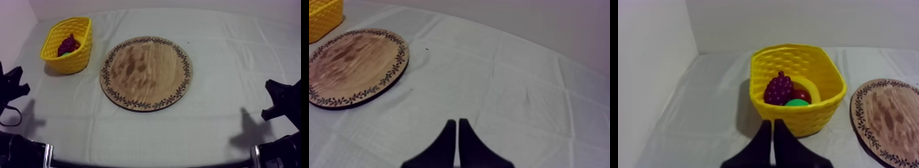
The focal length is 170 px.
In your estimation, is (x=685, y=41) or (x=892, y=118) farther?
(x=685, y=41)

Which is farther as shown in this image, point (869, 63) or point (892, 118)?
point (869, 63)

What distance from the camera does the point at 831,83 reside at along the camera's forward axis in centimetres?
36.9

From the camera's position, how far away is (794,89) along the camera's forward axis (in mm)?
412

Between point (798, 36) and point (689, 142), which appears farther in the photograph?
point (798, 36)

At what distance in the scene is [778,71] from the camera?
48.0 centimetres

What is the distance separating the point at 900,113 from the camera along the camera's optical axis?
33.9 cm

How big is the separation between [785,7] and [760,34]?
14.6 cm

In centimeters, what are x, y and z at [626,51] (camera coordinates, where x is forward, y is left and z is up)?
(30.5, 33.8, 8.2)

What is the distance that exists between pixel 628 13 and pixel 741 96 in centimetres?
38.4

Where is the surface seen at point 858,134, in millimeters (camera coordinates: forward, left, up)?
(324, -193, -104)

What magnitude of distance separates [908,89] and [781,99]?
39.5 cm

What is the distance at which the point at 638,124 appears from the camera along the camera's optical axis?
33.9 centimetres

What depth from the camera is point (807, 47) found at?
449 mm

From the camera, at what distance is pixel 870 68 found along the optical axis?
0.512 metres

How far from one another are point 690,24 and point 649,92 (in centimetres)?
36.2

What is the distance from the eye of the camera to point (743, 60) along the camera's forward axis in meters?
0.634

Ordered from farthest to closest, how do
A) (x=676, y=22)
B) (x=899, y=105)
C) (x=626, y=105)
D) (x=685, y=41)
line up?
(x=685, y=41), (x=676, y=22), (x=899, y=105), (x=626, y=105)

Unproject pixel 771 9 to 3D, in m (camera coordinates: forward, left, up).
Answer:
(0.597, -0.012, 0.283)

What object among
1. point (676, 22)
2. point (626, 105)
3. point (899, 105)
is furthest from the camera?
point (676, 22)

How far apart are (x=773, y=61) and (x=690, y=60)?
0.381 metres

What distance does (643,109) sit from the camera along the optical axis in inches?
14.45

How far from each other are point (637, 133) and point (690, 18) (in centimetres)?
49.5
